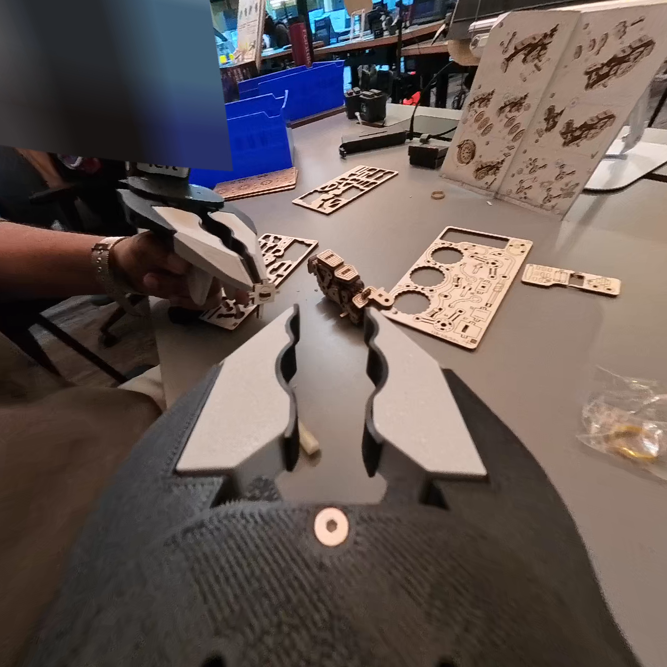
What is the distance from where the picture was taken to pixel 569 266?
0.262 metres

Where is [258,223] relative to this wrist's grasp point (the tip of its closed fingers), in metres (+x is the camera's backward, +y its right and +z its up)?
(-0.280, -0.115, 0.156)

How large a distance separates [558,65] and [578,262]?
209 millimetres

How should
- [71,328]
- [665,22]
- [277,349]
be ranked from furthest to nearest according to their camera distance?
[71,328], [665,22], [277,349]

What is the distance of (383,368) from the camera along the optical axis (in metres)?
0.095

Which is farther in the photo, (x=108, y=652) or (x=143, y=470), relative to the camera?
(x=143, y=470)

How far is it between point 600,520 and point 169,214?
31.3 cm

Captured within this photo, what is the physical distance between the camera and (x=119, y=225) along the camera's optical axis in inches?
42.26

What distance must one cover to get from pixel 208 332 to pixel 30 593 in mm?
196

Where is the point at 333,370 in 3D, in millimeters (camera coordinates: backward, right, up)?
(-227, 0, -30)

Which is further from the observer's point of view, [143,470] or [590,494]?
[590,494]

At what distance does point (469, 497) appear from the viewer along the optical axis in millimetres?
58

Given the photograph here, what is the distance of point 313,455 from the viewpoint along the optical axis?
0.183 meters

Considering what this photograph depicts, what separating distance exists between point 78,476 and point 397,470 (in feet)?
0.782

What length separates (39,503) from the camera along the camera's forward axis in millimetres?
174

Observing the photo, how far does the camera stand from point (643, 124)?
1.128 feet

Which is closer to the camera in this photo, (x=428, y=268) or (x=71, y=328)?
(x=428, y=268)

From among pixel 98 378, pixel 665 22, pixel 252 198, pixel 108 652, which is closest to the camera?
pixel 108 652

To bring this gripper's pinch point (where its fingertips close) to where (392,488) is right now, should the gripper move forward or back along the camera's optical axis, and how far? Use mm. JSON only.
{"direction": "back", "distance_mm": 94}

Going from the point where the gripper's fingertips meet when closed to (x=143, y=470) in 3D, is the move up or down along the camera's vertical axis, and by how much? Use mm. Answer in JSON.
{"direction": "down", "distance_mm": 45}

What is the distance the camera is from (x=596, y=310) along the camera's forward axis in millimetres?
223

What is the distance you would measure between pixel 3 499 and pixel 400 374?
24.4 cm

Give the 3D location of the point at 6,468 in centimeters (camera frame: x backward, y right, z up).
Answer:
(-17.8, -20.9, -8.6)

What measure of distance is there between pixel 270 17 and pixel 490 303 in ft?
18.083

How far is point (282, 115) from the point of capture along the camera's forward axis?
19.44 inches

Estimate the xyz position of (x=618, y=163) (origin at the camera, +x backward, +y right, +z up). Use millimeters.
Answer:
(-365, 372, 222)

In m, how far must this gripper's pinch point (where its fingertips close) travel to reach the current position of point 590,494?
0.167
